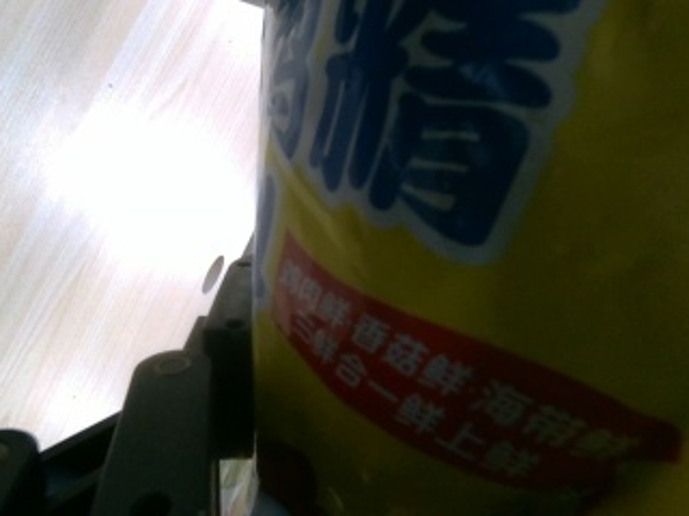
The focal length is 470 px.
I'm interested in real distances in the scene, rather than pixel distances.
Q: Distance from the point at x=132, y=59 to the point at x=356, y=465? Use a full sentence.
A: The 3D distance between the point at x=356, y=465 and the point at x=132, y=59 comes to 26.2 cm.
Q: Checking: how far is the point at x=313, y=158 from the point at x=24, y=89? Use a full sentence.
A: The Euclidean distance from the point at x=313, y=158 to the point at x=24, y=89 measures 19.5 cm.
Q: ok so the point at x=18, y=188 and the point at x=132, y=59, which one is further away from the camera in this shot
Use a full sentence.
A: Seen from the camera, of the point at x=18, y=188 and the point at x=132, y=59 the further one is the point at x=132, y=59.
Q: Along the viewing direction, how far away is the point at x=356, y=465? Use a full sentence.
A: From the lens, the point at x=356, y=465 is about 6.7 cm away.
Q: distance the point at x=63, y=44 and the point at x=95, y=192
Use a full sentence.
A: The point at x=63, y=44 and the point at x=95, y=192 sit about 9.7 cm from each other.
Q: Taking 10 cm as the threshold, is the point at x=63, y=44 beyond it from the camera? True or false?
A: True
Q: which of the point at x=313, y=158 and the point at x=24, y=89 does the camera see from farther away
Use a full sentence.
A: Of the point at x=313, y=158 and the point at x=24, y=89, the more distant from the viewpoint is the point at x=24, y=89.
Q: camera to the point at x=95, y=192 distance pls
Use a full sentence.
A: The z-distance from the camera to the point at x=95, y=192 is 27.4 cm.
